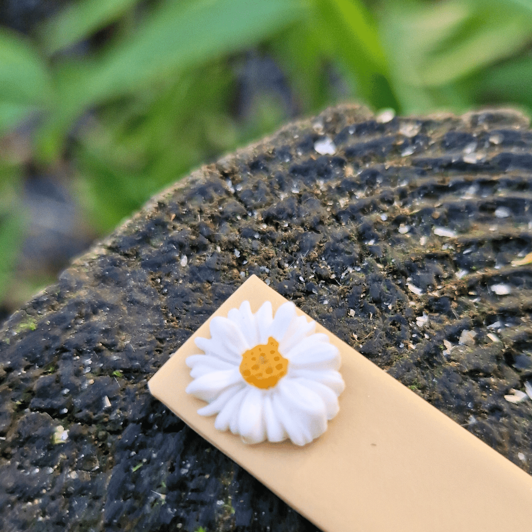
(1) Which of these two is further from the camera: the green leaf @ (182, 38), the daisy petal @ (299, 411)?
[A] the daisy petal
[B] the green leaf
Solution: [B] the green leaf
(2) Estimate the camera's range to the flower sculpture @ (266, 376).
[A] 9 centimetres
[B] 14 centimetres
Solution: [A] 9 centimetres
